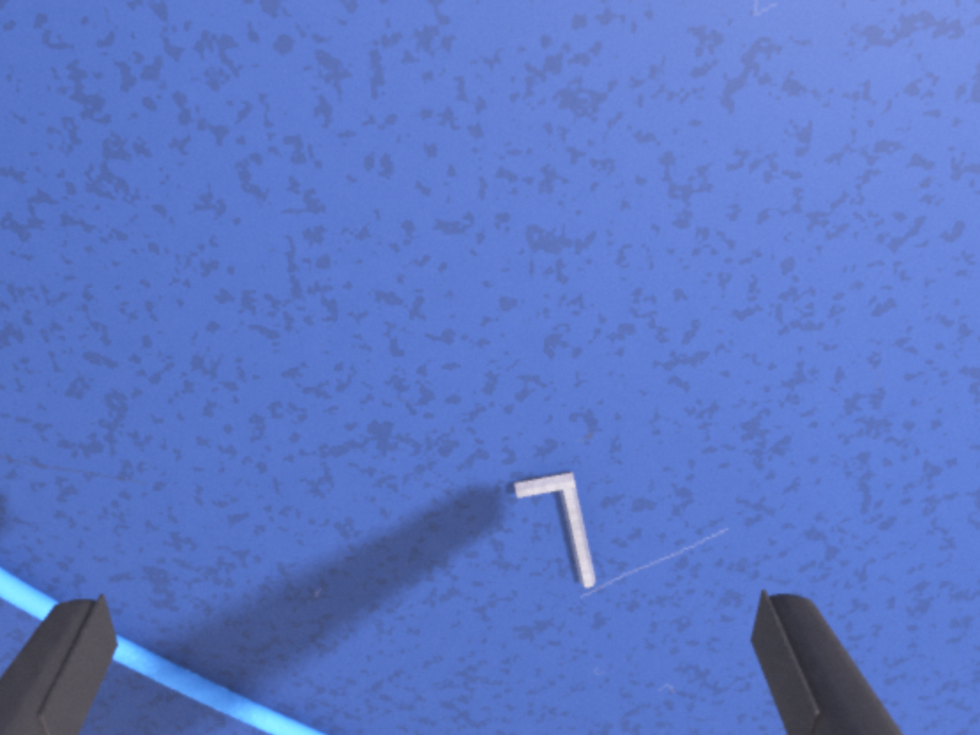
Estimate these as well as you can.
(1) From the camera, how far is pixel (468, 719) in m? Just the number.
Solution: 0.225
(2) distance left right from fingers to pixel (855, 375) in m? Just the number. Count right as positive.
Solution: 0.088
(3) State whether the hex key appears left or right of the gripper.
Solution: right
(4) how far to strafe and how far to raise or lower to aim at pixel (760, 126)
Answer in m. Just the number. Use signs: + is right and up.
Solution: 0.058, 0.060
(5) My fingers vs pixel (468, 719): how far apart, left to right in m? Just the number. Use signs: + is right.
Solution: 0.007
(6) Compute the distance along the gripper's forward axis from the finger tips to the hex key. Answer in m. Just the number.
Solution: 0.056
(7) Tool tip moves 0.1 m along its heading. Still short of pixel (855, 375) afterwards? (Y/N)
Solution: N
